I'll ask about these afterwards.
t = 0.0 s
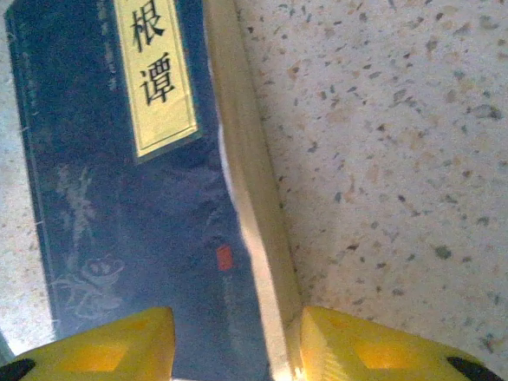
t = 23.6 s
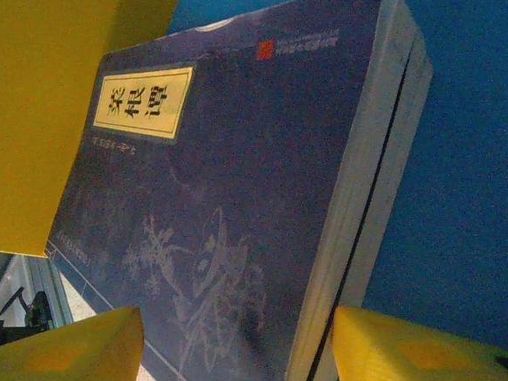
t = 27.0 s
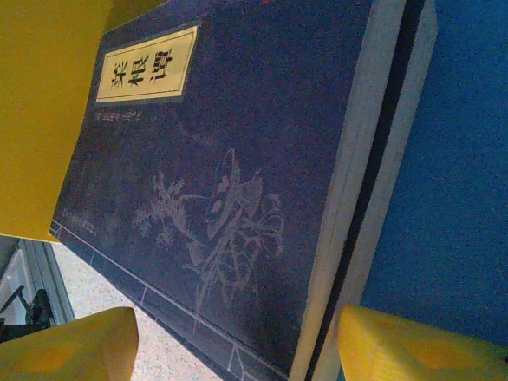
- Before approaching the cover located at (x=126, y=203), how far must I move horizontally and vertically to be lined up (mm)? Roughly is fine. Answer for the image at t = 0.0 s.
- 42 millimeters left / 13 millimeters up
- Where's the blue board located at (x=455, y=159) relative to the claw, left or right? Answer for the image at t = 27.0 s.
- Right
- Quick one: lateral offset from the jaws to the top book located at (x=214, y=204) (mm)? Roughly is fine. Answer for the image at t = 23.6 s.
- 7 millimeters left
